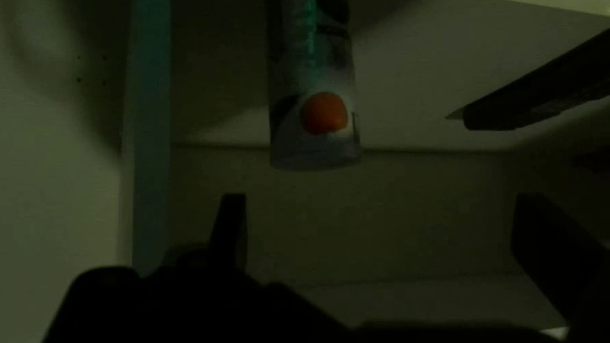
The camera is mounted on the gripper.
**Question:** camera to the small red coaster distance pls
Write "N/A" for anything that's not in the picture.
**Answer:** N/A

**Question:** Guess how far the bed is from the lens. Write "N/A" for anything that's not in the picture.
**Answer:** N/A

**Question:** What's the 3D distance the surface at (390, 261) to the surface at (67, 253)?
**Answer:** 38.2 centimetres

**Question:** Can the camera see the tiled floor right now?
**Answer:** nope

